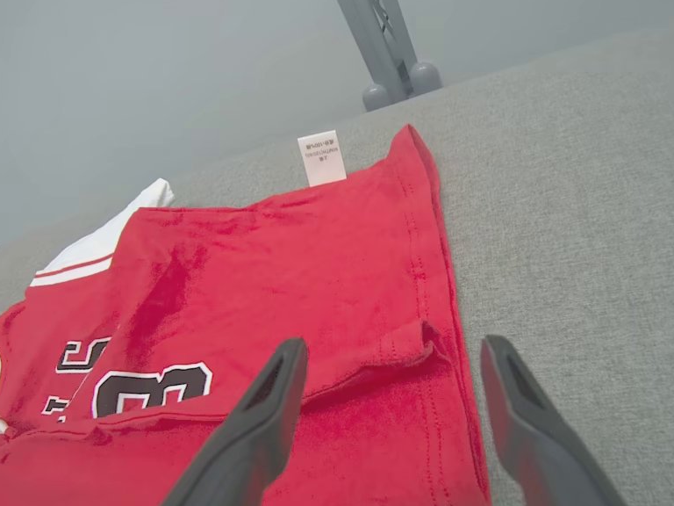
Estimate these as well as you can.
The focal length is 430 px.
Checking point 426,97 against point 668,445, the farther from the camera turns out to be point 426,97.
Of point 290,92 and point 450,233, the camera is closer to point 450,233.
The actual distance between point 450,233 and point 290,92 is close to 489 millimeters.
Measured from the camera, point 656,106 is 227 millimeters away.
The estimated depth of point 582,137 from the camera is 235 millimeters.
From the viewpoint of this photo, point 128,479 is 207 millimeters away.
